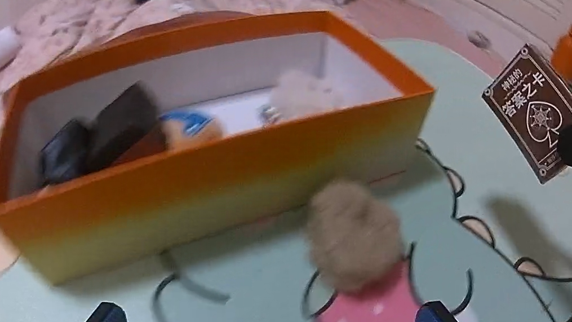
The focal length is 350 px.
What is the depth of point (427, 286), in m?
0.177
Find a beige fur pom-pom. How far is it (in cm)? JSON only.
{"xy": [357, 245], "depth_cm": 15.7}
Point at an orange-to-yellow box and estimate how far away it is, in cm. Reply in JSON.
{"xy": [125, 212], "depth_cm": 15.1}
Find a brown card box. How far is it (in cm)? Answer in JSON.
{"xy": [529, 97], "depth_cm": 13.5}
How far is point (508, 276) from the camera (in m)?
0.179
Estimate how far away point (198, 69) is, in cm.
24.2
